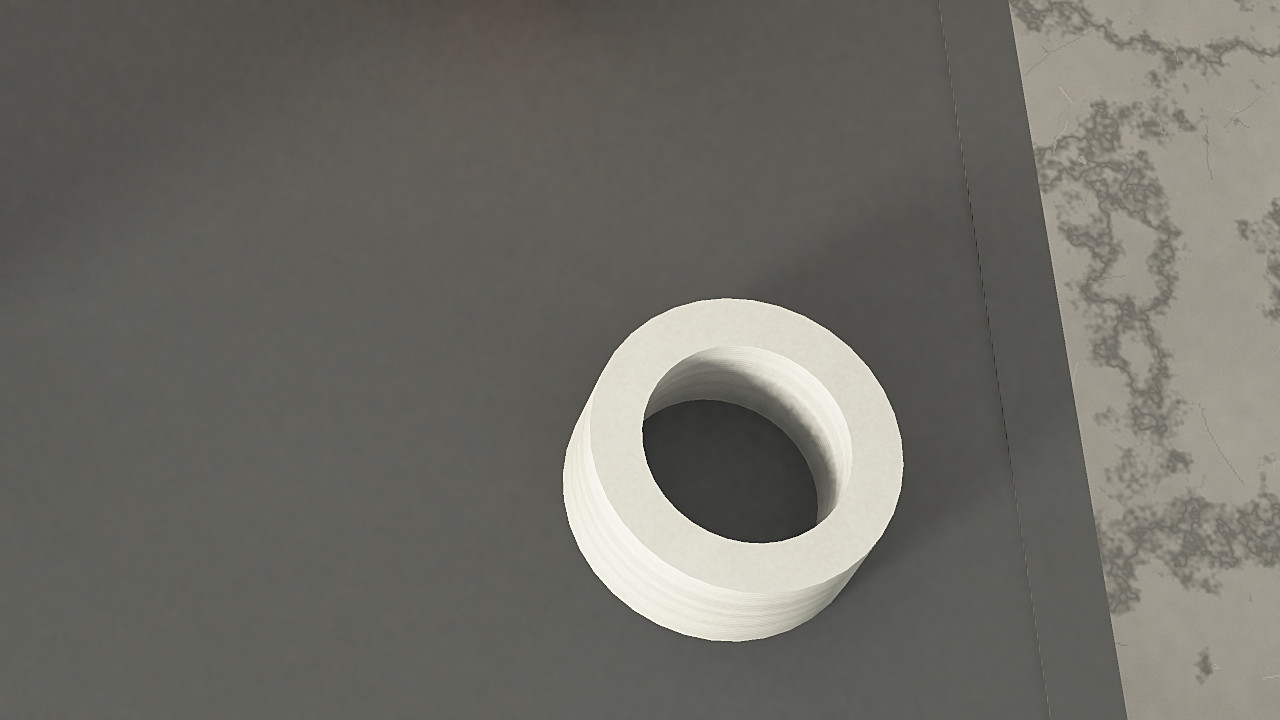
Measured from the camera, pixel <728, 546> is 504 mm away.
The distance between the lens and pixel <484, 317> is 533 mm.
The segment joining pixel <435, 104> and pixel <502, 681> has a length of 97 mm.
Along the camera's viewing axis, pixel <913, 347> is 548 mm out.
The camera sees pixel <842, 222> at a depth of 555 mm.
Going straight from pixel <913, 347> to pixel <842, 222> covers 24 mm.
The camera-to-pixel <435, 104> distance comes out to 548 mm.
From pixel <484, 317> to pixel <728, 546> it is 58 mm.
